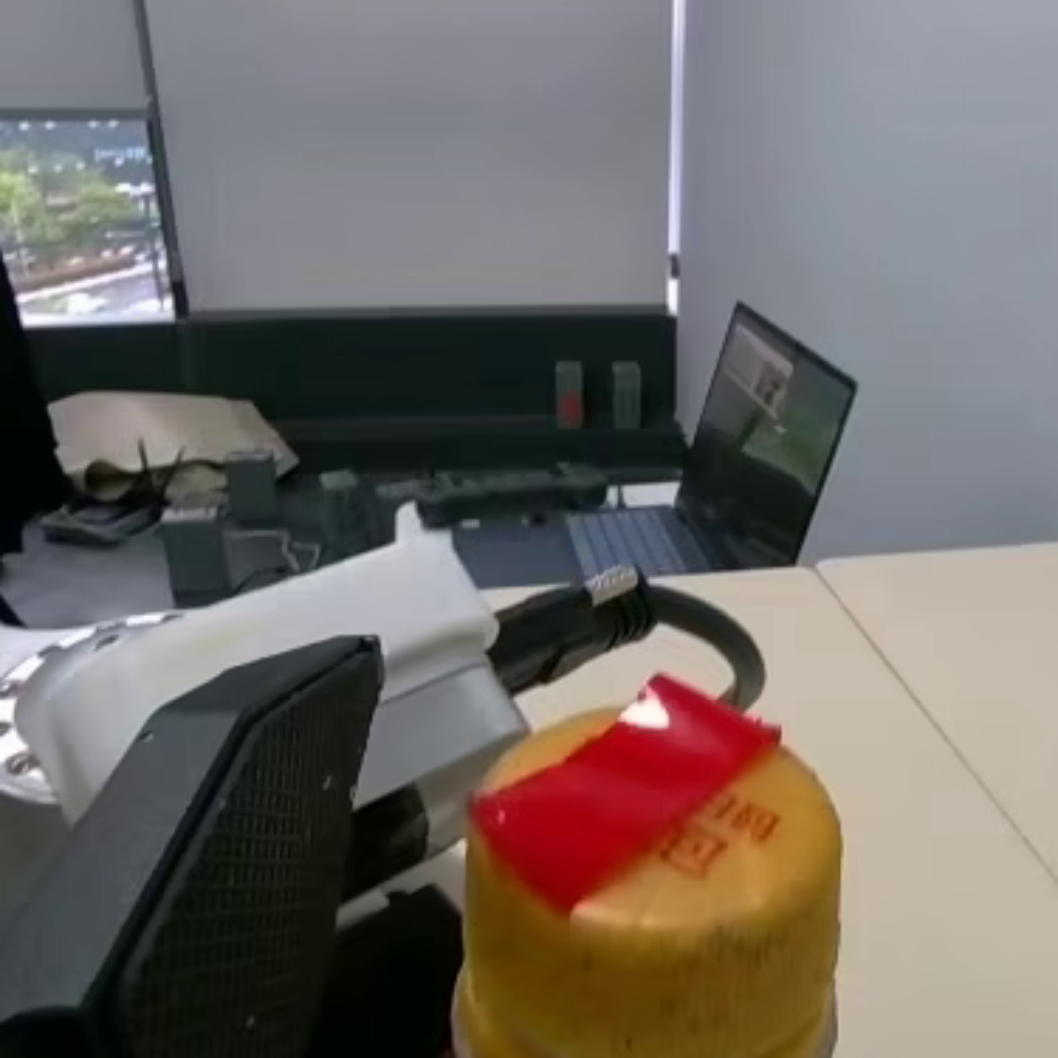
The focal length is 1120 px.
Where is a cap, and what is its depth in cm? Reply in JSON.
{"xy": [647, 932], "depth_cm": 7.8}
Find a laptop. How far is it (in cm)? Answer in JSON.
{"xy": [763, 424], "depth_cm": 96.9}
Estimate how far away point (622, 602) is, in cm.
16.0
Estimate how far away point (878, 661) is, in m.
0.61
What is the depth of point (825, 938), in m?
0.09
